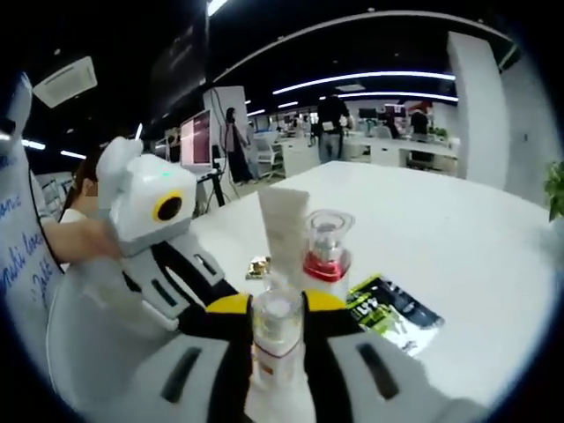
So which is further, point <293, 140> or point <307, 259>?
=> point <293, 140>
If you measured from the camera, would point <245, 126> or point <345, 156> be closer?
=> point <345, 156>
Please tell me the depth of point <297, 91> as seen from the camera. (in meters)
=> 4.35 meters
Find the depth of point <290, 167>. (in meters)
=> 3.08 meters
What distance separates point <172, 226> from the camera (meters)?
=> 0.14 meters
